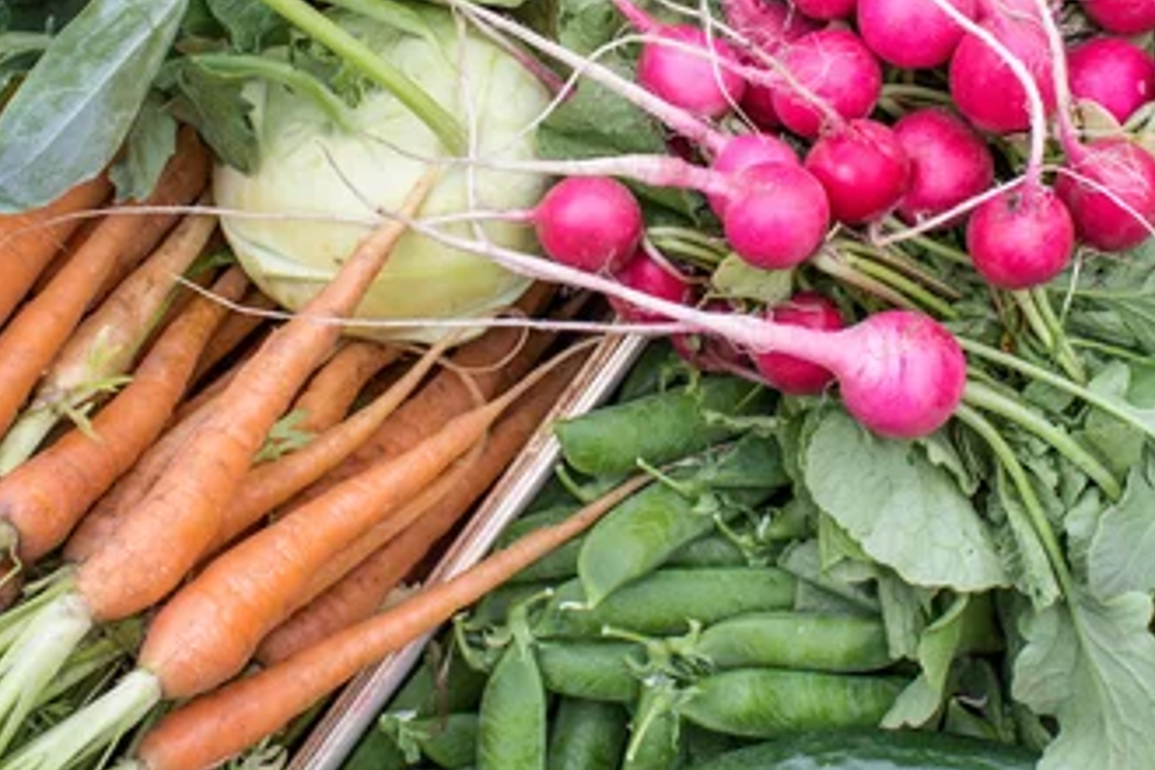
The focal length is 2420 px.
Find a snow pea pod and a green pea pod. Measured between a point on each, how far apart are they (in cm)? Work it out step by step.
Snow pea pod: pixel (789, 701), depth: about 67.2 cm
Green pea pod: pixel (670, 600), depth: about 68.4 cm
Difference in the image plane: about 4.2 cm
Depth difference = 68.4 - 67.2 = 1.2 cm
Straight-line distance = sqrt(difference in the image plane^2 + depth difference^2) = sqrt(4.2^2 + 1.2^2) = 4.4 cm
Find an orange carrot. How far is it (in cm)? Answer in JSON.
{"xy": [341, 659], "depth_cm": 70.0}
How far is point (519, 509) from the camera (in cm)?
72.2
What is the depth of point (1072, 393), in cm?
65.5
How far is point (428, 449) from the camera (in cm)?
72.0
